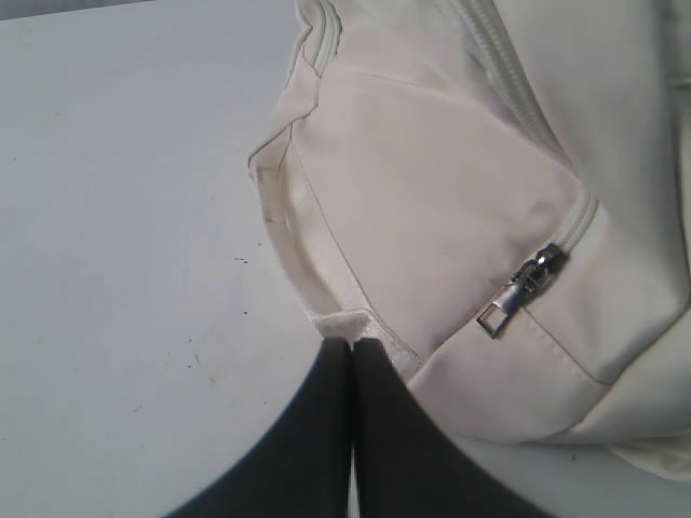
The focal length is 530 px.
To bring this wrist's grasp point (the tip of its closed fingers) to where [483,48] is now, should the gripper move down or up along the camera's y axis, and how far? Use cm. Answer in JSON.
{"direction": "up", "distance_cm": 8.1}

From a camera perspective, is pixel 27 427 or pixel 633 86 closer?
pixel 633 86

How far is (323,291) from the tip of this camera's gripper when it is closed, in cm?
15.7

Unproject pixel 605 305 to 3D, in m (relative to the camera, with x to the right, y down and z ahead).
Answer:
(0.085, 0.023, 0.173)

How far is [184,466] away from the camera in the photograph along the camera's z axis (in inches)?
9.03

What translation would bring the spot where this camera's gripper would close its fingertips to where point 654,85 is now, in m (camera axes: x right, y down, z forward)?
(0.071, -0.067, 0.006)

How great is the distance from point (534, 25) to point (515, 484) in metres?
0.170

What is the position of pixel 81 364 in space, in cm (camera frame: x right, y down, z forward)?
(-13.2, 6.5, 27.1)

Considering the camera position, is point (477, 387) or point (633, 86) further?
point (477, 387)

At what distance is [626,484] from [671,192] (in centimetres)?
13.0

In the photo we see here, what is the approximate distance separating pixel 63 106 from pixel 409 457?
501mm

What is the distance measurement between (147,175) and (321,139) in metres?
0.153

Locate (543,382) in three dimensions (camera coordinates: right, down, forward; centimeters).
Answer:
(7.2, 5.4, 19.4)

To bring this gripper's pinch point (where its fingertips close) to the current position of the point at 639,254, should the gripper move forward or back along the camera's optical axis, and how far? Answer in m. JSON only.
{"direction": "forward", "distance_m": 0.038}

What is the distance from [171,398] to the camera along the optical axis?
0.252 m

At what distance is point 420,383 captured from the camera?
0.233 metres

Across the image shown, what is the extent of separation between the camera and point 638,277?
6.39 inches

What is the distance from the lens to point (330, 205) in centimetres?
28.8

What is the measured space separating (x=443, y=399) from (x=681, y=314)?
10.2cm

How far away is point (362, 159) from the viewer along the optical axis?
0.275 meters

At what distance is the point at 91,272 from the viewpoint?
31.8 cm

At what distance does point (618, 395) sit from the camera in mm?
177

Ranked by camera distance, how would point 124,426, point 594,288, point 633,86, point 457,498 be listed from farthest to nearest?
point 124,426, point 594,288, point 633,86, point 457,498

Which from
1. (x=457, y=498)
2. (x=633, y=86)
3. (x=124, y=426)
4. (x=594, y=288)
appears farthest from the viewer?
(x=124, y=426)

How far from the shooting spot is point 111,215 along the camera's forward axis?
1.170 ft
